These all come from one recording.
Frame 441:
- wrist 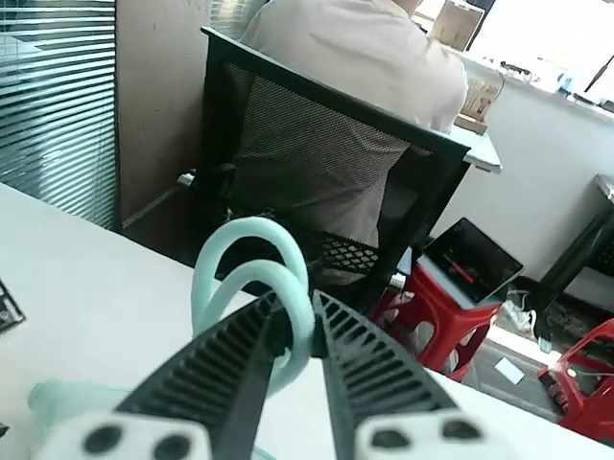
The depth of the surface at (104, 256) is 22.6 inches.
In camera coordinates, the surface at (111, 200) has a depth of 53.5 inches.
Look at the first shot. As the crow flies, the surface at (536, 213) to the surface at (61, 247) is 87.5 inches.
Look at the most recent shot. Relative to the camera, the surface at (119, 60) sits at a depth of 44.3 inches.
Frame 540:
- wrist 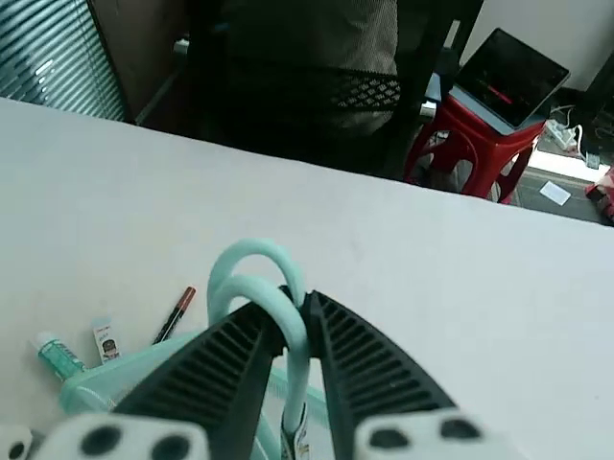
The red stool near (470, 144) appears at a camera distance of 52.8 inches.
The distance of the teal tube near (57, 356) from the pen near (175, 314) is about 3.8 inches.
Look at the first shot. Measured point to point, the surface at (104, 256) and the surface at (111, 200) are 34.4 inches apart.
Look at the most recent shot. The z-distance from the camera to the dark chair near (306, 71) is 32.5 inches.
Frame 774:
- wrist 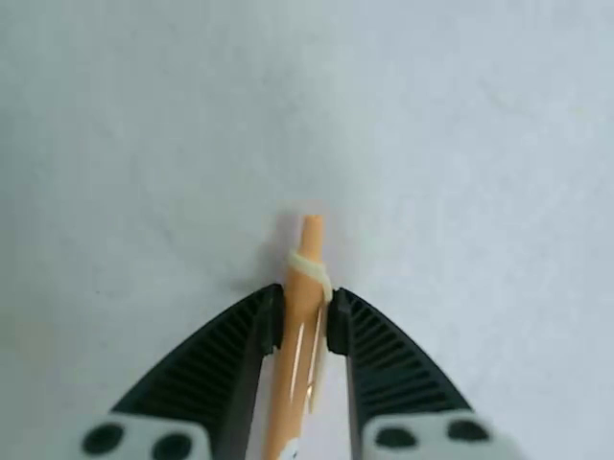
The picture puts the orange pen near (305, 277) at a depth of 5.1 inches.
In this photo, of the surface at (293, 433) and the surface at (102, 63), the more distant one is the surface at (293, 433).
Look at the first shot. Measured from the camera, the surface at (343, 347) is 4.3 inches away.
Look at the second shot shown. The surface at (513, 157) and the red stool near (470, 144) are 6.7 inches apart.
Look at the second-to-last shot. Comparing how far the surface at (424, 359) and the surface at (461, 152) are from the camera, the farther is the surface at (461, 152).
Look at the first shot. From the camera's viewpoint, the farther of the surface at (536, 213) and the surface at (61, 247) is the surface at (536, 213).
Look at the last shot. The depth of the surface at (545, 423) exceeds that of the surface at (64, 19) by 2.1 inches.
